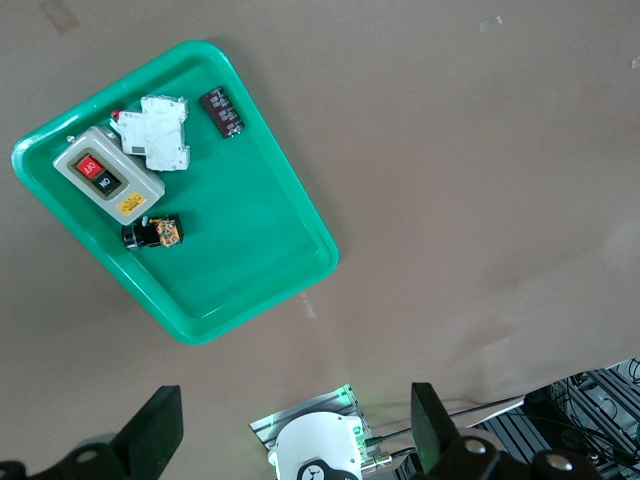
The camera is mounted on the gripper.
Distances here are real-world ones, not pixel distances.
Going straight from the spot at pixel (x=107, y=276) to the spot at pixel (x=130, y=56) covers 28 centimetres.
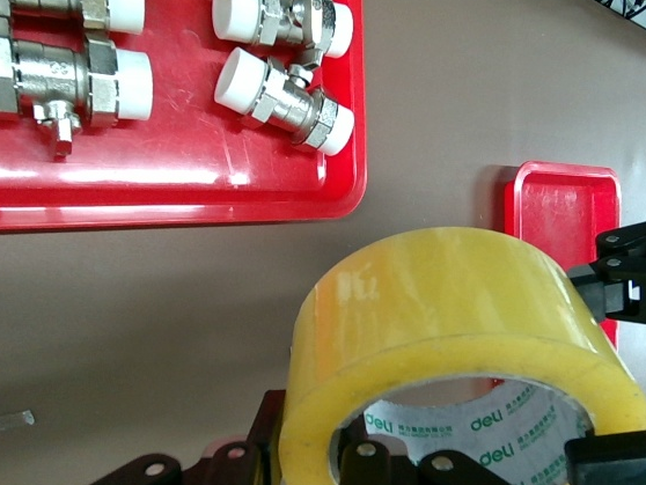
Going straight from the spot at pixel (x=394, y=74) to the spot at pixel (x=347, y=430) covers 39 centimetres.
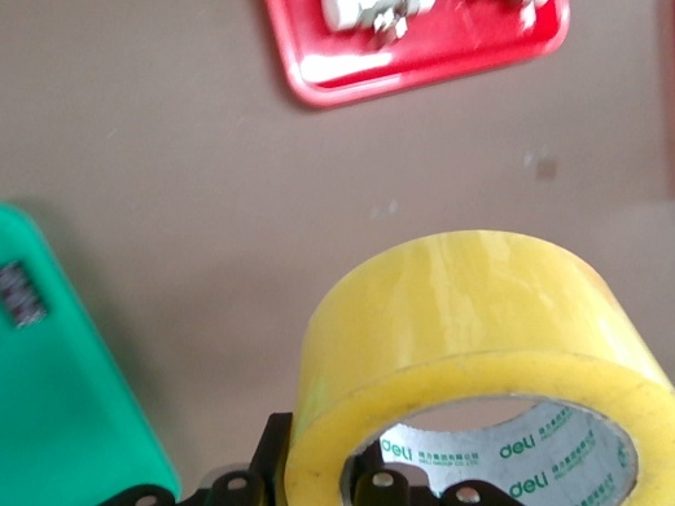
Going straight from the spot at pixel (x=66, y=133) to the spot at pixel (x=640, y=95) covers 68 centimetres.
